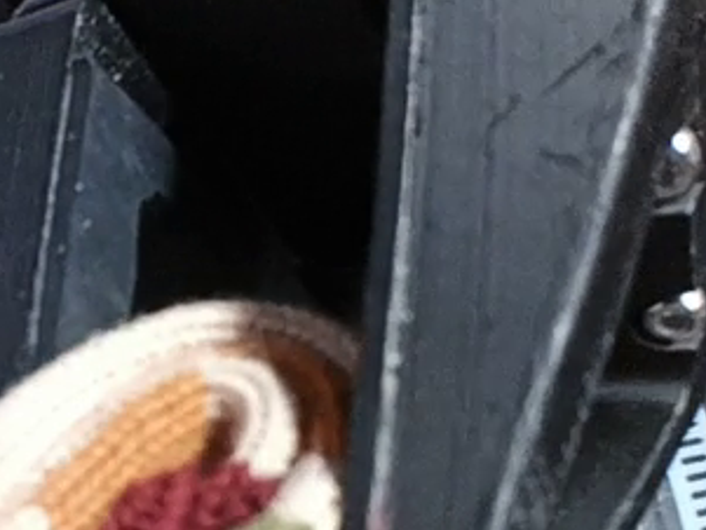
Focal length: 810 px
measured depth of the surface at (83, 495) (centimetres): 5
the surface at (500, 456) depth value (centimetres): 5
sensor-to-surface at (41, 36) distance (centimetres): 8
